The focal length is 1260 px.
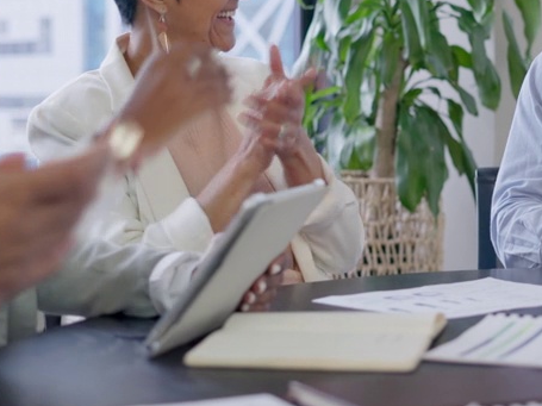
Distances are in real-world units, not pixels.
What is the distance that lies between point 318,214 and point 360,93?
5.79 ft

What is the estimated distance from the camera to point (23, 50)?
4.10 metres

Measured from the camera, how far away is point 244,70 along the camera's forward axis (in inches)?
103

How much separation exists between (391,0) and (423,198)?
65cm

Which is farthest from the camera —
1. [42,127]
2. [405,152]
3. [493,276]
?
[405,152]

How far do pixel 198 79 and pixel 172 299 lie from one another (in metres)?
0.37

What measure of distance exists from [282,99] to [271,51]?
0.29ft

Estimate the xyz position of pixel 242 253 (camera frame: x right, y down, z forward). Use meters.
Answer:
(-0.03, 0.05, 1.38)

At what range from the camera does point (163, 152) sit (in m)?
2.38

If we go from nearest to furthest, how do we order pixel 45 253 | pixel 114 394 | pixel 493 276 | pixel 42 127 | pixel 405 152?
1. pixel 45 253
2. pixel 114 394
3. pixel 493 276
4. pixel 42 127
5. pixel 405 152

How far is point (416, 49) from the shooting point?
13.0 feet

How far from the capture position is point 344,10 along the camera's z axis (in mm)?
4078

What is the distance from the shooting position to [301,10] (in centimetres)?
488

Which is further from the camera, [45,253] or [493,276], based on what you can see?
[493,276]

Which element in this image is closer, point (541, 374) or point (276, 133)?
point (541, 374)

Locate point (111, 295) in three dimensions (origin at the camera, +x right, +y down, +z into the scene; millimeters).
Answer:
(-211, 122, 1686)

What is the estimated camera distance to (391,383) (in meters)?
1.17

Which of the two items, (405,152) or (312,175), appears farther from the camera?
(405,152)

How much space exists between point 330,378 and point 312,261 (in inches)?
46.6

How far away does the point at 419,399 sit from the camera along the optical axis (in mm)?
1102

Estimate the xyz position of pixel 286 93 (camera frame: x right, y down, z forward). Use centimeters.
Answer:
(3, -18, 209)

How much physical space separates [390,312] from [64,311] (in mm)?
456

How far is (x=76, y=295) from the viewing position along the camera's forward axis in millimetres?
1698
